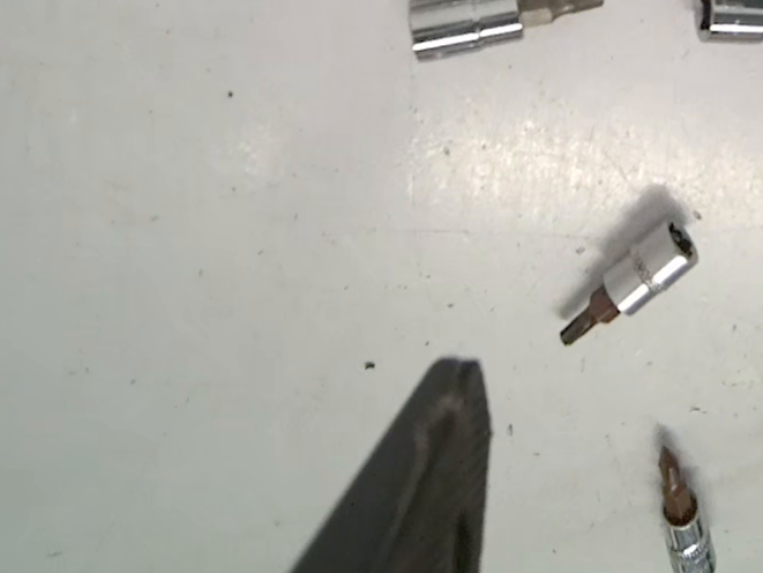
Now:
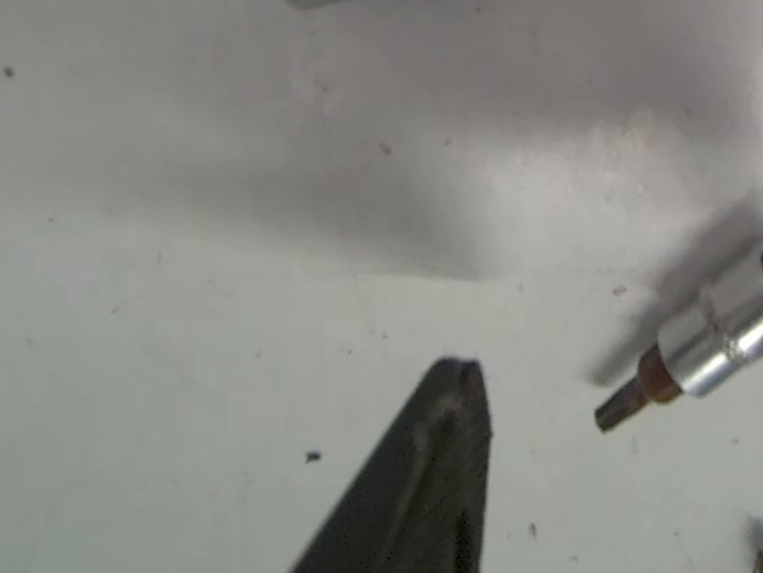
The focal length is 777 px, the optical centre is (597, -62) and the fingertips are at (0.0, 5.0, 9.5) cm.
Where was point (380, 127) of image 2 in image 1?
[444, 137]
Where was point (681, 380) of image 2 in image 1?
[618, 303]
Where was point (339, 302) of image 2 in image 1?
[403, 251]
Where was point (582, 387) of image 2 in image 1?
[552, 318]
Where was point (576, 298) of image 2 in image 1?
[553, 254]
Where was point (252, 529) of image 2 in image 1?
[321, 421]
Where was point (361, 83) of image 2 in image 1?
[436, 109]
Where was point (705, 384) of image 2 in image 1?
[633, 306]
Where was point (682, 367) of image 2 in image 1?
[619, 296]
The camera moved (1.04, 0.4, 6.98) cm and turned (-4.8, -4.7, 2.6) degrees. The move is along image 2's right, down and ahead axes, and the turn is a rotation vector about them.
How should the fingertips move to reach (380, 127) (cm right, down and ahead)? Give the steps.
Match in image 1: (444, 137)
Lens distortion: small
Corrected for the turn = (444, 137) rotated by (4.8, 4.7, -2.6) degrees = (519, 72)
Shift in x = 519 − 380 = 139 px
Pixels from centre = 519 − 597 = -78 px
Depth = (focal length × move right − pixels from centre × move ahead) ÷ shift = (777 × 1.04 − (-78) × 6.98) ÷ 139 = (808.08 − (-544.44)) ÷ 139 = 1352.52 ÷ 139 = 9.7 cm
Right of the camera ≈ -2.7 cm
Down from the camera ≈ 2.2 cm
From the fingertips = (right, down, depth) − fingertips = (-2.7, 2.2, 9.7) − (0.0, 5.0, 9.5) = (-2.7, -2.8, 0.2) cm
If I closed now, would that point be between the fingertips? no
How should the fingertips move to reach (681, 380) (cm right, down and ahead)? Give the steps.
Match in image 1: (618, 303)
Lens distortion: small
Corrected for the turn = (618, 303) rotated by (4.8, 4.7, -2.6) degrees = (695, 226)
Shift in y = 226 − 380 = -154 px
Pixels from centre = 226 − (-62) = 288 px
Depth = (focal length × move down − pixels from centre × move ahead) ÷ shift = (777 × 0.4 − 288 × 6.98) ÷ (-154) = (310.8 − 2010.24) ÷ (-154) = -1699.44 ÷ (-154) = 11.0 cm
Right of the camera ≈ 1.2 cm
Down from the camera ≈ 5.9 cm
From the fingertips = (right, down, depth) − fingertips = (1.2, 5.9, 11.0) − (0.0, 5.0, 9.5) = (1.2, 0.9, 1.5) cm
If I closed now, would that point be between the fingertips? maybe
